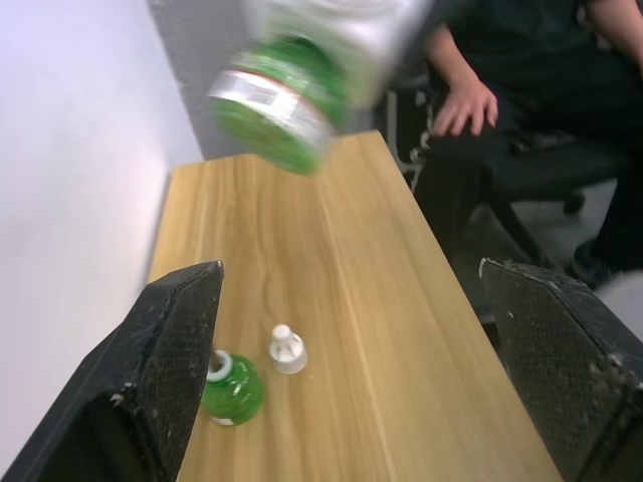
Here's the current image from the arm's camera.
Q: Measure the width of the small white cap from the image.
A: Approx. 27 mm.
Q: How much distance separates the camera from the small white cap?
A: Approx. 298 mm.
